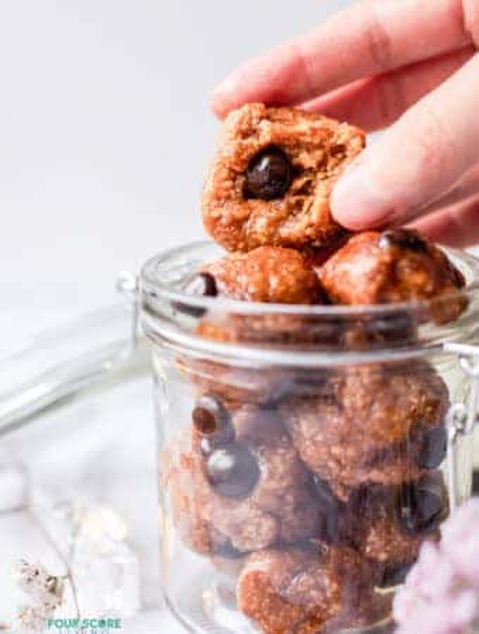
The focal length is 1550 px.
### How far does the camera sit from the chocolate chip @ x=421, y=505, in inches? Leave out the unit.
14.0

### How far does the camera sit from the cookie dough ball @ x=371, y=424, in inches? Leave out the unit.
13.4

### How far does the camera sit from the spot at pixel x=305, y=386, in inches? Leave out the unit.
13.6

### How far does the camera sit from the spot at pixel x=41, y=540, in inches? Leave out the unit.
16.6

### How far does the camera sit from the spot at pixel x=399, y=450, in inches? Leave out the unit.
13.7

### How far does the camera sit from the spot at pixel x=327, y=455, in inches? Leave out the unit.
13.5

